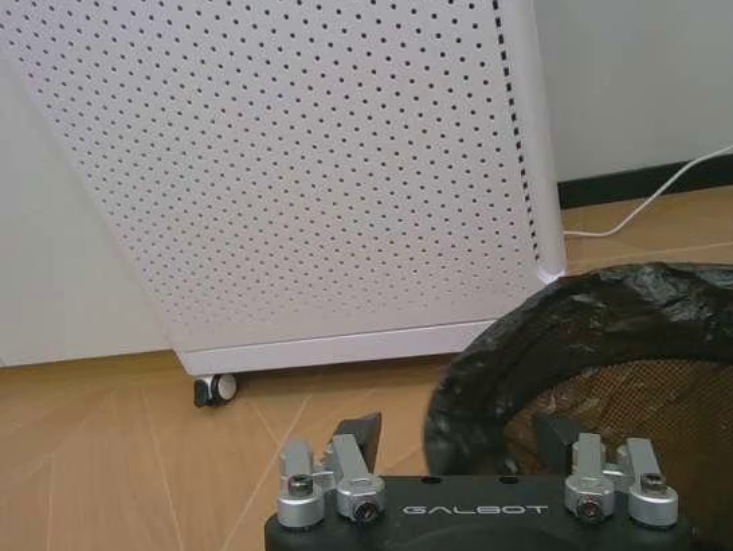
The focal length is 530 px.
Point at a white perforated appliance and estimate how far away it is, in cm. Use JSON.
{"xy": [312, 156], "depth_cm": 55.4}
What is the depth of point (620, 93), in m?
0.958
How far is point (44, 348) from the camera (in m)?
0.884
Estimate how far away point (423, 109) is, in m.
0.508
